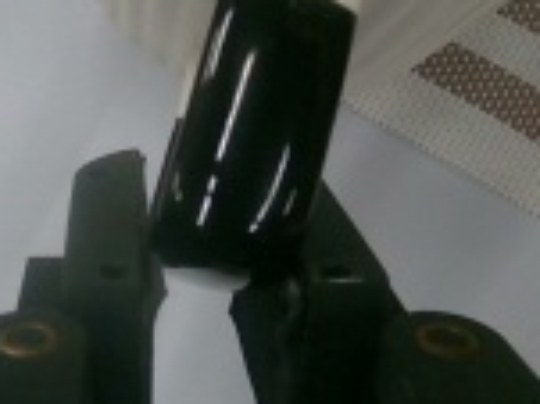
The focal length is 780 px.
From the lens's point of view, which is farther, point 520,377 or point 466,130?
point 466,130

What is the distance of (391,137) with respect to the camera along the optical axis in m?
0.193

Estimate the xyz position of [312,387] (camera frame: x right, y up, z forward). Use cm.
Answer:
(0.4, -1.8, 8.0)

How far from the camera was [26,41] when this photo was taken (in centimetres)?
18.9

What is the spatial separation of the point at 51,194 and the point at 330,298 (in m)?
0.123

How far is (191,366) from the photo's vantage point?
184 mm

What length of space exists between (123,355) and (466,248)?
0.131m

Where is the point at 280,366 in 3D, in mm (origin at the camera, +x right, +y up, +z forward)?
(1, -17, 84)

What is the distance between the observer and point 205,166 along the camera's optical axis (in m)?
0.074

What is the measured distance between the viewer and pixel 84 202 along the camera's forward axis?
0.092 metres

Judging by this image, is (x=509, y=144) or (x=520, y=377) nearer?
(x=520, y=377)

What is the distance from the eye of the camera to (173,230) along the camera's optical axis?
0.077m

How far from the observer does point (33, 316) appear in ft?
0.235

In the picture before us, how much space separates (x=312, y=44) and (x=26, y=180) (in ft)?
0.428

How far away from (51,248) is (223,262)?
117 mm

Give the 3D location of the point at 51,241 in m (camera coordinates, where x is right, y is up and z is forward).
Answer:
(-0.053, -0.010, 0.184)

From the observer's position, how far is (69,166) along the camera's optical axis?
18.6cm

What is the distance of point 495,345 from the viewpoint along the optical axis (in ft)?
0.248

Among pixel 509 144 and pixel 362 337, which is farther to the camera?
pixel 509 144

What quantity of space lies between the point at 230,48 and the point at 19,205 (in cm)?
12.7
